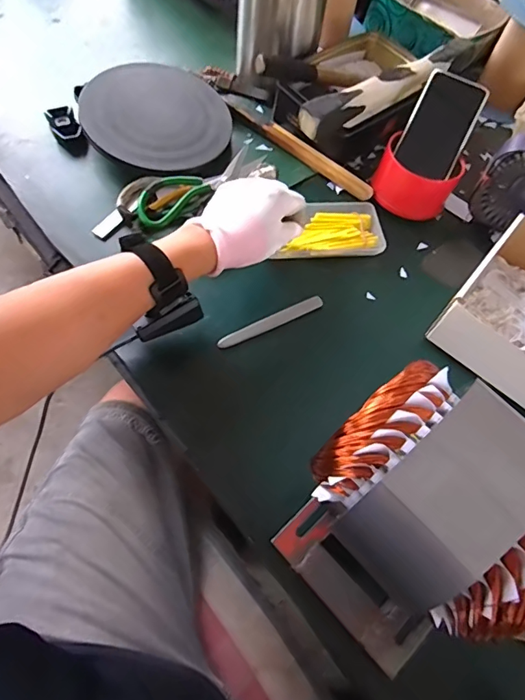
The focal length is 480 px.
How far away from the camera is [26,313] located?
357 millimetres

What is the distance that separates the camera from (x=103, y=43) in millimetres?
771

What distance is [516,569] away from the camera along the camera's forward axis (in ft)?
0.92

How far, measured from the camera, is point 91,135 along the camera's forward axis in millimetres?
620

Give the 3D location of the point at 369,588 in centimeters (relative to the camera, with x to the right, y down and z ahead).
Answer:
(9.3, 20.6, 42.5)

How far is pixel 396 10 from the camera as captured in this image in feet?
2.56

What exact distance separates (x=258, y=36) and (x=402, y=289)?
43.1 centimetres

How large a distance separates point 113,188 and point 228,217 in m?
0.21

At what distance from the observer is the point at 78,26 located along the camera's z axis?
0.78m

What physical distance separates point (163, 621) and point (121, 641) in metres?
0.05

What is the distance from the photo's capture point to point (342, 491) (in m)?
0.34

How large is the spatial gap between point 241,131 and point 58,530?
56.5 cm

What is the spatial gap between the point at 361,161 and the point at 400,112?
0.09 m

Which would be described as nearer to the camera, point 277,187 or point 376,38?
point 277,187

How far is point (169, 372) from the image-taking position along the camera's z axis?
0.51 metres

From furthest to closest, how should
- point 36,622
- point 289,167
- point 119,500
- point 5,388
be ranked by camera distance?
point 289,167 → point 119,500 → point 36,622 → point 5,388

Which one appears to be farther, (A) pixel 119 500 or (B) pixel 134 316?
(A) pixel 119 500

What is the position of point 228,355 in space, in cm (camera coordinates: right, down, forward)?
(-3.7, 0.5, 51.6)

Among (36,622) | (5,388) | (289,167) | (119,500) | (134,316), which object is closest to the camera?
(5,388)

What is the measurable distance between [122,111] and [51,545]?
54.1cm

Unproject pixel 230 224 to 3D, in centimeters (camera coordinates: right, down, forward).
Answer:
(-3.2, -12.6, 47.1)

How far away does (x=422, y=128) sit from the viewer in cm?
61.5

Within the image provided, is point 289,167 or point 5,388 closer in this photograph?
point 5,388
